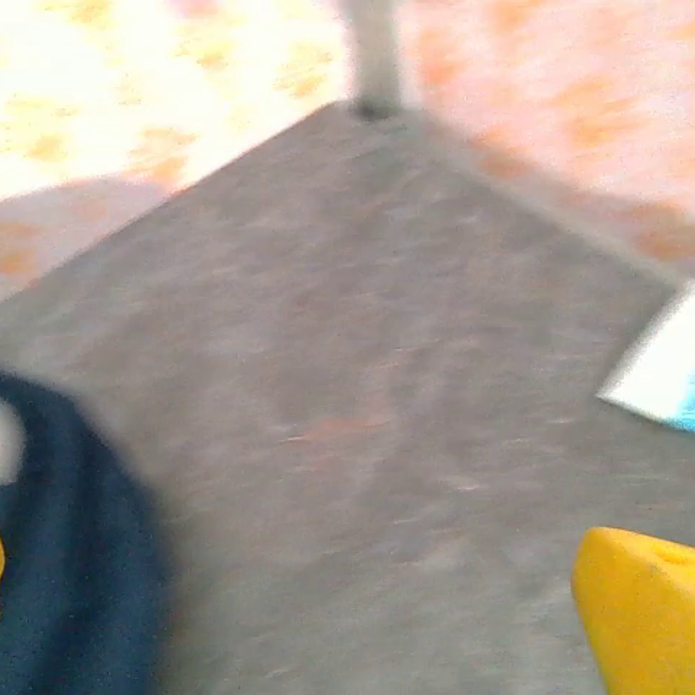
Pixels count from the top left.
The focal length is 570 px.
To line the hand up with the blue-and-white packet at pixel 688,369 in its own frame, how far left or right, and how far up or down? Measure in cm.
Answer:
18.9 cm right, 5.5 cm down
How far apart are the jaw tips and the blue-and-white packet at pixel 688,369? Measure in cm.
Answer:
25.7 cm
